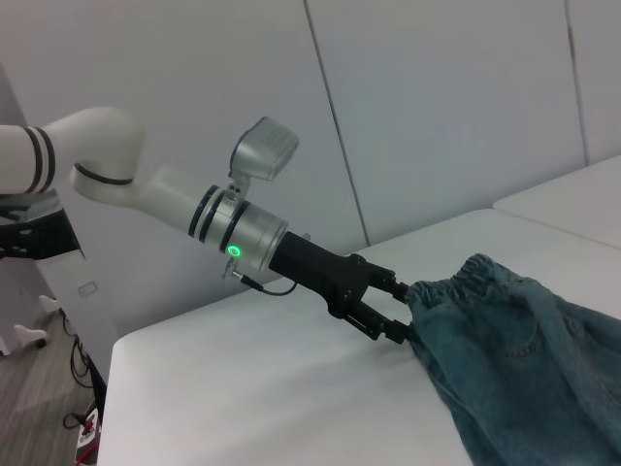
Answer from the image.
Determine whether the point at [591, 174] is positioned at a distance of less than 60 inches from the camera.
yep

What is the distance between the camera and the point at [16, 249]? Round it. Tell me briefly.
Around 64 inches.

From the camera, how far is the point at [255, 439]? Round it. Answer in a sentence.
The depth is 20 inches.

